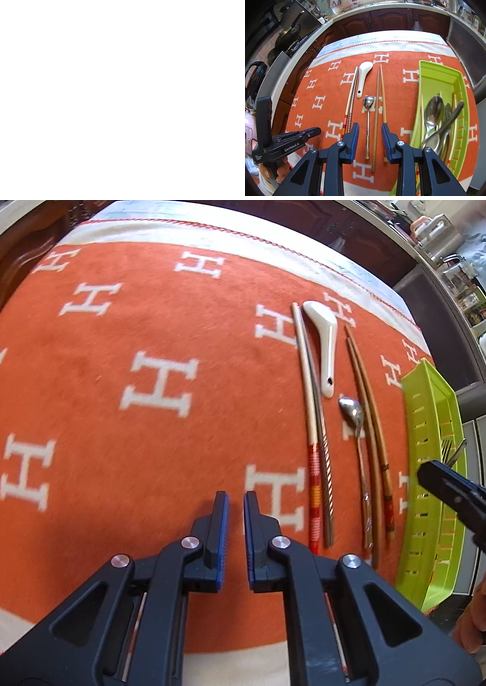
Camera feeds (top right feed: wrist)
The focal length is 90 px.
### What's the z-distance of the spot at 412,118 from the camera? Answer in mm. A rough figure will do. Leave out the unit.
172

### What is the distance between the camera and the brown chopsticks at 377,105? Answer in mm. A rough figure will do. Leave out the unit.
201

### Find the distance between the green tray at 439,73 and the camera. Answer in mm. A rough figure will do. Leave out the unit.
167

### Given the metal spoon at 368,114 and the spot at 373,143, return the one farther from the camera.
metal spoon at 368,114

